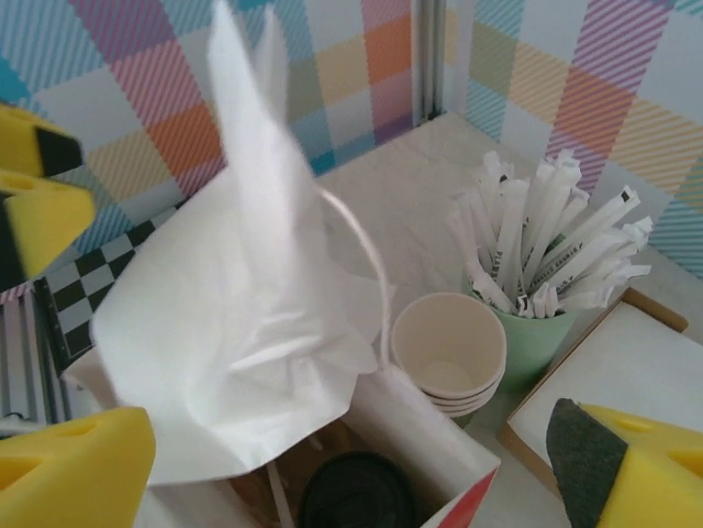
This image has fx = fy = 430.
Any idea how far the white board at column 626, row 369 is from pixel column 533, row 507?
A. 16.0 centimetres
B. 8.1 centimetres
A. 16.0 centimetres
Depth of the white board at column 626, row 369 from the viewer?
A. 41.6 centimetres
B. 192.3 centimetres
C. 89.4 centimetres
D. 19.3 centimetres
A. 41.6 centimetres
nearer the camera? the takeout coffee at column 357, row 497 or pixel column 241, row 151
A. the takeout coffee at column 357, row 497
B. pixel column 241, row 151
B. pixel column 241, row 151
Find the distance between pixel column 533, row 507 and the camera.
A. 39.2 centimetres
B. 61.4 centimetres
A. 39.2 centimetres
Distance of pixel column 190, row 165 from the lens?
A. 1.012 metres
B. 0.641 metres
B. 0.641 metres
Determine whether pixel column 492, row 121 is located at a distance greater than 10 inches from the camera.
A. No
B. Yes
B. Yes
